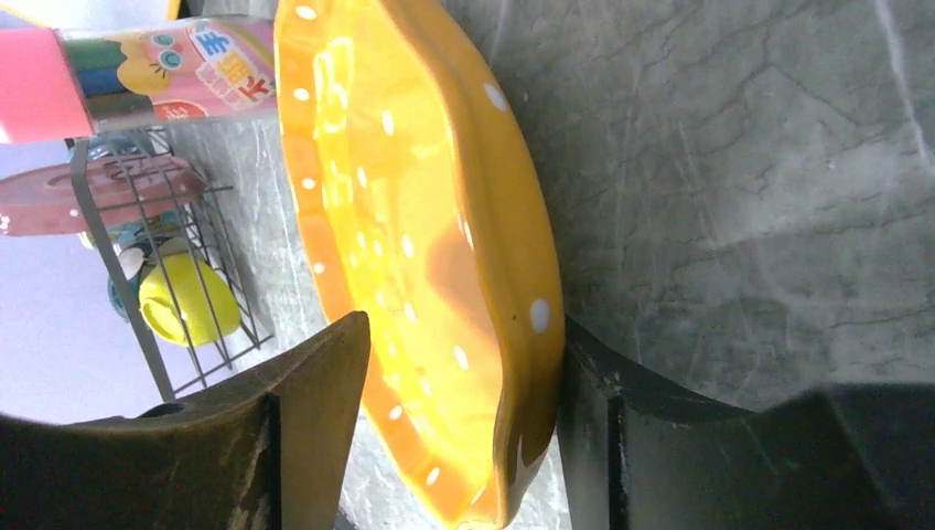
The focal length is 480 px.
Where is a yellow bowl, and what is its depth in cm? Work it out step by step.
Position in the image: (157, 306)
Edge pixels: (153, 270), (220, 337)
Size in pixels = √((220 − 153)² + (337 − 270)²) = 95 px
Physical size ≈ 9.9 cm
Depth = focal length × physical size / size in pixels = 480 × 9.9 / 95 = 50.0 cm
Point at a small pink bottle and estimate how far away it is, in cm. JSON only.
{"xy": [88, 82], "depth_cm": 19.2}
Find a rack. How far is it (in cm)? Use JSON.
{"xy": [200, 226], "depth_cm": 64.0}
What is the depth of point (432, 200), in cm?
15.7
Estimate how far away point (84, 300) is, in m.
0.849
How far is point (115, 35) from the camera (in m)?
0.200
